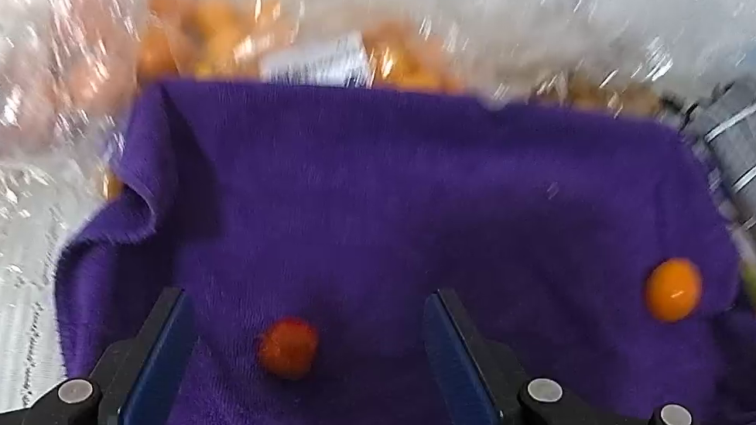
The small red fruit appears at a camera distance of 6 in.
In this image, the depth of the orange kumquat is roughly 7 in.
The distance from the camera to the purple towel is 9 in.
